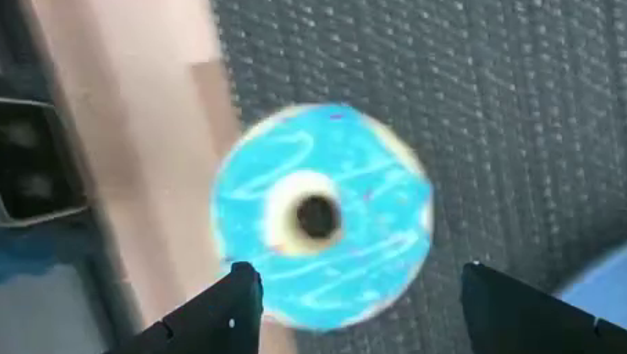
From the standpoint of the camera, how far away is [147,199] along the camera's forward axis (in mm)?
177

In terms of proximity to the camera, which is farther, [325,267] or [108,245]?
[108,245]

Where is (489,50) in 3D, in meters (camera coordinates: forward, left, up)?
(0.168, -0.066, 0.047)

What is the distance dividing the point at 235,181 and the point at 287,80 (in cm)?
4.8

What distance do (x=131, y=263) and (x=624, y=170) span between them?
19.8 centimetres

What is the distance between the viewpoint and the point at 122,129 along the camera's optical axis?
17.5 centimetres

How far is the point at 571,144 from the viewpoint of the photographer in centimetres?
17.1

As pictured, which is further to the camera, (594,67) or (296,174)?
(594,67)

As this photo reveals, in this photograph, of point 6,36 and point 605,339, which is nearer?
point 605,339

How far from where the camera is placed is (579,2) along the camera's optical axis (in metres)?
0.17

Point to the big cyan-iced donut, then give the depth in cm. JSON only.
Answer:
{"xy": [319, 215], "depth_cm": 14.5}

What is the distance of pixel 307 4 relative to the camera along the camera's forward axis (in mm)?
169

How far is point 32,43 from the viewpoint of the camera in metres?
0.17

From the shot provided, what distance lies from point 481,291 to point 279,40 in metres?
0.12

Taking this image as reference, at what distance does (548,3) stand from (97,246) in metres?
0.20

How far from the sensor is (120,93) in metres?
0.17

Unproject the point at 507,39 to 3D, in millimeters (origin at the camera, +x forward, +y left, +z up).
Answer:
(168, -72, 51)

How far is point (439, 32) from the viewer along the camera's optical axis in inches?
6.62
